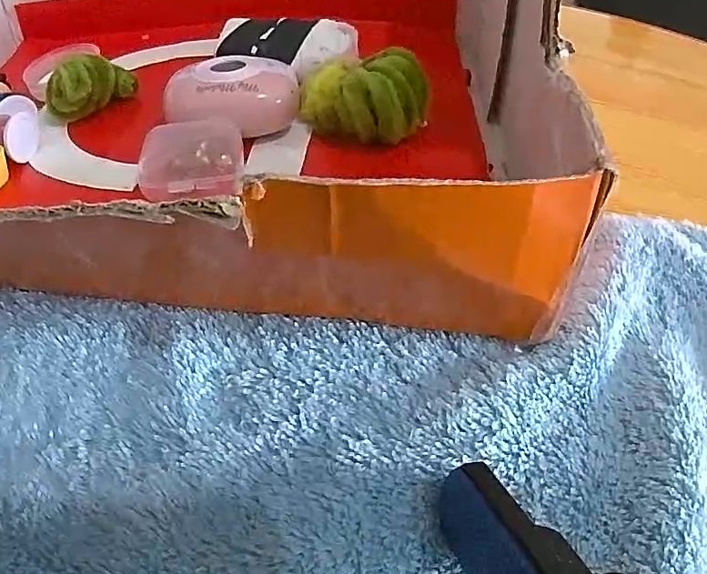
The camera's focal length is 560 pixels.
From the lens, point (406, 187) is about 0.10m away.
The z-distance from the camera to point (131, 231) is 0.11m.
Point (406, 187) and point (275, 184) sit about 0.02m from each other.
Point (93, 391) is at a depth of 0.13m.
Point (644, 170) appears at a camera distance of 0.22m.
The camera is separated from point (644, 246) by 0.17m.
